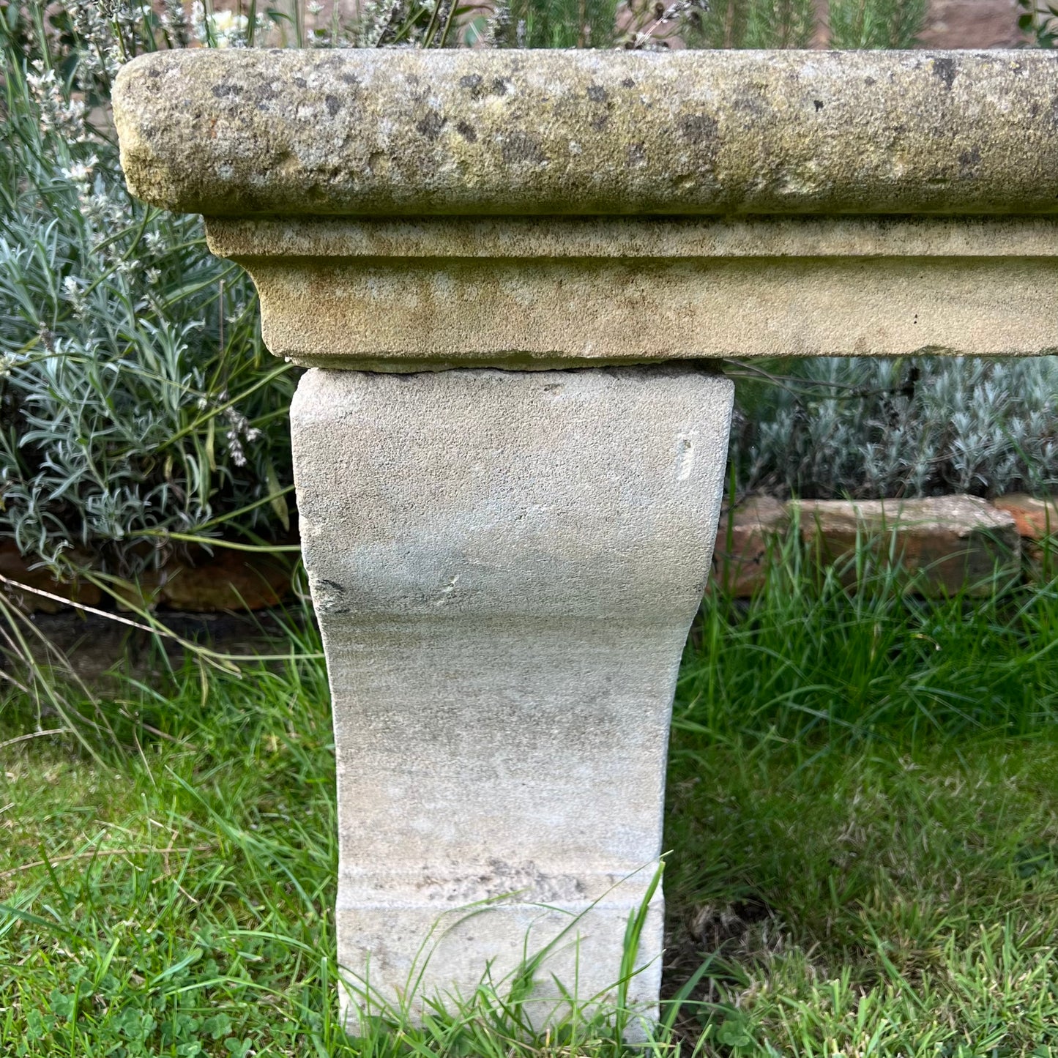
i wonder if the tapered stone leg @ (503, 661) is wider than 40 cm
No.
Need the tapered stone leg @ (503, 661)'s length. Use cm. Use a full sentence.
End to end, the tapered stone leg @ (503, 661) spans about 38 cm.
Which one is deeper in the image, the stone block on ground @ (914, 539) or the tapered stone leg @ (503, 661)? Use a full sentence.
Of the tapered stone leg @ (503, 661) and the stone block on ground @ (914, 539), the camera is farther from the stone block on ground.
